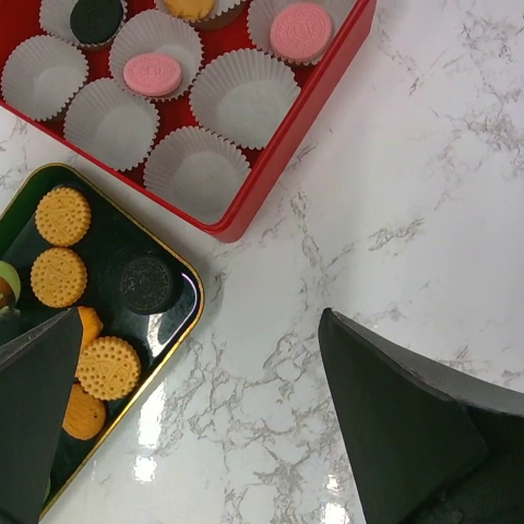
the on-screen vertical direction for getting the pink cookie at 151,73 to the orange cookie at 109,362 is down
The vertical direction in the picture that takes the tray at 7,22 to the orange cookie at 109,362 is down.
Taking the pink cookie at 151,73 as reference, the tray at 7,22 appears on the left side in the photo.
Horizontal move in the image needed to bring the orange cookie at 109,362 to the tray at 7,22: left.
